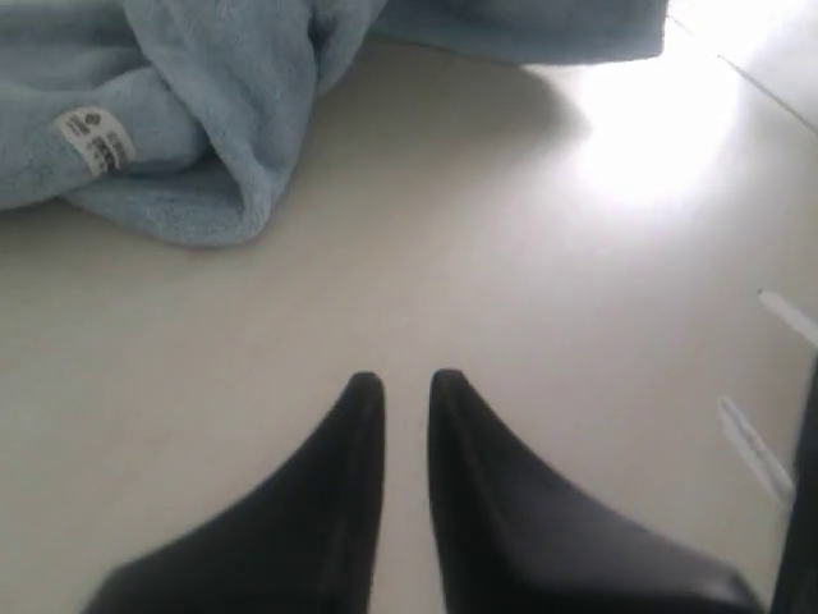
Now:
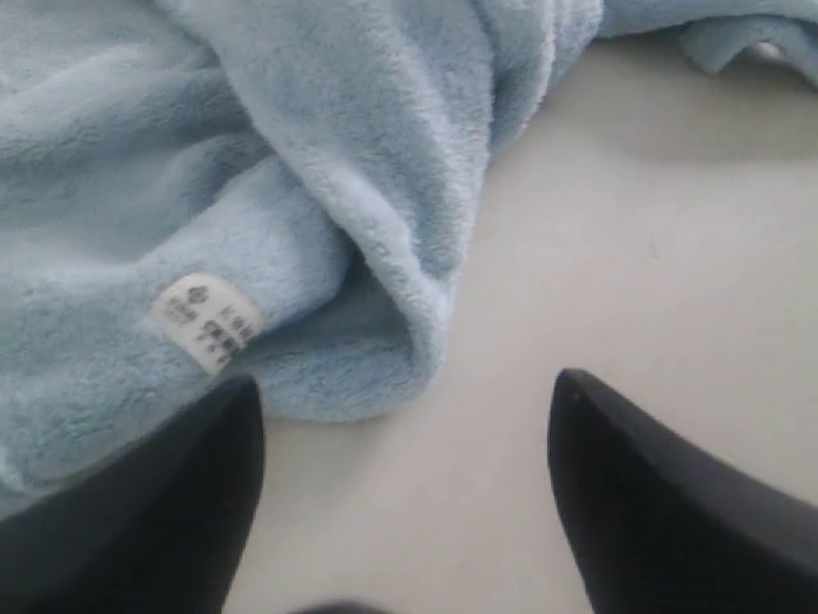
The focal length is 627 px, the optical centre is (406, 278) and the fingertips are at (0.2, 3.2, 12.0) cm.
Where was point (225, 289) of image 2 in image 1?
[113, 120]
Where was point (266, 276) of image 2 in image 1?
[143, 126]
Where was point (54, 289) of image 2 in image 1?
out of view
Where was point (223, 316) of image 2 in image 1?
[108, 138]
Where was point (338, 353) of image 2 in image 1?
[188, 196]
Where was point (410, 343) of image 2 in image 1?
[241, 202]
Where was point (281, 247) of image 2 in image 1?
[157, 113]
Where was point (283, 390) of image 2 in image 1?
[141, 207]
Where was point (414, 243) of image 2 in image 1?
[252, 138]
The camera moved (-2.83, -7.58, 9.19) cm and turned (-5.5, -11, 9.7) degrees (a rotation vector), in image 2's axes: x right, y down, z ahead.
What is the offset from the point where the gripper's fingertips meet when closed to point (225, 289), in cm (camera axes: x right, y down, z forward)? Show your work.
Same point in image 1: (113, 120)
Lens distortion: small
Corrected for the turn = (113, 120) rotated by (5.5, 11, -9.7) degrees = (218, 108)
Disparity in y = 108 − 289 = -181 px
Pixels from centre = 108 − 278 = -170 px
Depth = (focal length × move down − pixels from centre × move ahead) ÷ disparity = (627 × (-7.58) − (-170) × 9.19) ÷ (-181) = (-4752.66 − (-1562.3)) ÷ (-181) = -3190.36 ÷ (-181) = 17.6 cm
Right of the camera = (x − centre x) × depth ÷ focal length = (225 − 406) × 17.6 ÷ 627 = -5.1 cm
Down from the camera = (y − centre y) × depth ÷ focal length = (289 − 278) × 17.6 ÷ 627 = 0.3 cm
Offset = (right, down, depth) − fingertips = (-5.1, 0.3, 17.6) − (0.2, 3.2, 12.0) = (-5.3, -2.9, 5.6) cm
Between the fingers? no
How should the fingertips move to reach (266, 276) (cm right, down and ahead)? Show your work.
Same point in image 1: (143, 126)
Lens distortion: small
Corrected for the turn = (143, 126) rotated by (5.5, 11, -9.7) degrees = (245, 108)
Disparity in y = 108 − 276 = -168 px
Pixels from centre = 108 − 278 = -170 px
Depth = (focal length × move down − pixels from centre × move ahead) ÷ disparity = (627 × (-7.58) − (-170) × 9.19) ÷ (-168) = (-4752.66 − (-1562.3)) ÷ (-168) = -3190.36 ÷ (-168) = 19.0 cm
Right of the camera = (x − centre x) × depth ÷ focal length = (266 − 406) × 19.0 ÷ 627 = -4.2 cm
Down from the camera = (y − centre y) × depth ÷ focal length = (276 − 278) × 19.0 ÷ 627 = -0.1 cm
Offset = (right, down, depth) − fingertips = (-4.2, -0.1, 19.0) − (0.2, 3.2, 12.0) = (-4.4, -3.3, 7.0) cm
Between the fingers? no
